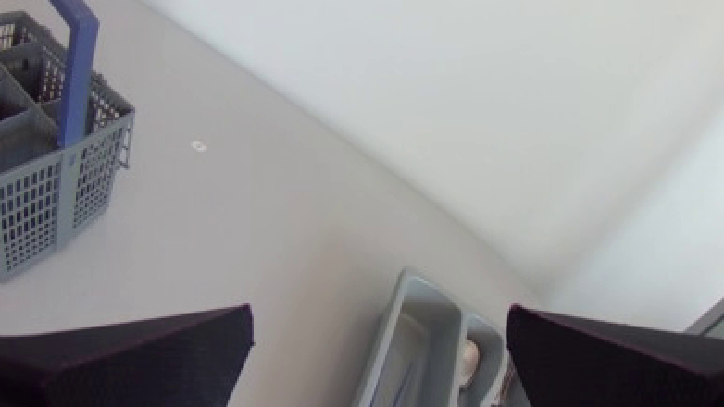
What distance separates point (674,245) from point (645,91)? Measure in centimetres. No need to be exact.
Around 33 centimetres.
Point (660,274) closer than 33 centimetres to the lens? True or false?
False
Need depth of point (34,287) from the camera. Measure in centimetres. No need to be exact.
About 26 centimetres.
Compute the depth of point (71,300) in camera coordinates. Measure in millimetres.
About 276 millimetres.
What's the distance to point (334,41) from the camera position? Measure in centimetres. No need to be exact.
Estimated at 69 centimetres.
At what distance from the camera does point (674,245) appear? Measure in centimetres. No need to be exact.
The camera is 67 centimetres from point (674,245).
